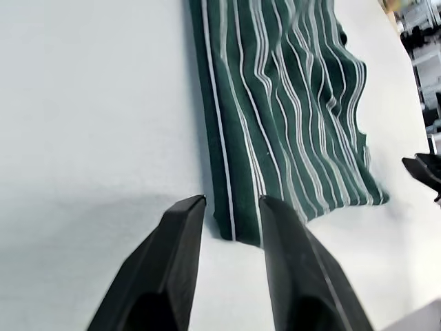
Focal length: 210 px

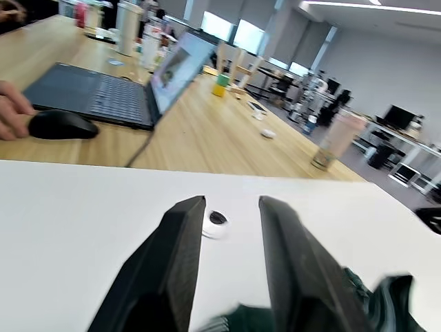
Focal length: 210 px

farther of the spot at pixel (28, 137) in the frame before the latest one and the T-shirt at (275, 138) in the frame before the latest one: the T-shirt at (275, 138) in the frame before the latest one
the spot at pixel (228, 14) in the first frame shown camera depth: 0.16 m
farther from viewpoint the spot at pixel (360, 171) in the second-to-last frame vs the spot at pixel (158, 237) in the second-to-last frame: the spot at pixel (360, 171) in the second-to-last frame
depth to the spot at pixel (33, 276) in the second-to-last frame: 0.08 m
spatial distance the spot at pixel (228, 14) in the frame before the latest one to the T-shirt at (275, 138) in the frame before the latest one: 0.10 m
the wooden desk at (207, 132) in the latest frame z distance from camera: 0.62 m
